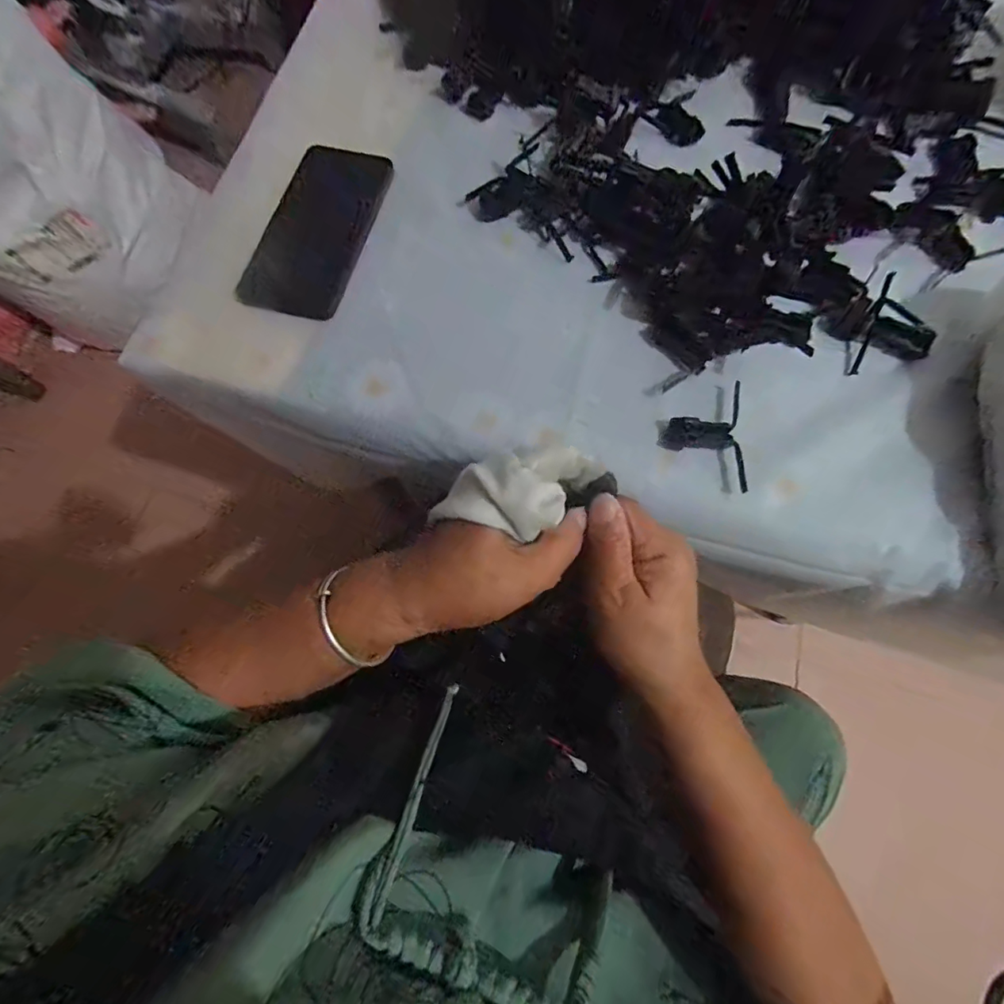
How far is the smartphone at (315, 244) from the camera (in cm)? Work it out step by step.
Opposite edges: (359, 152), (278, 312)
True span parallel to the image plane ~ 14.7 cm
Span in pixels = sqrt((359 - 278)**2 + (312 - 152)**2) = 179 px
Focal length ~ 500 px
Depth = focal length * true span / span in pixels = 500 * 14.7 / 179 = 41.1 cm
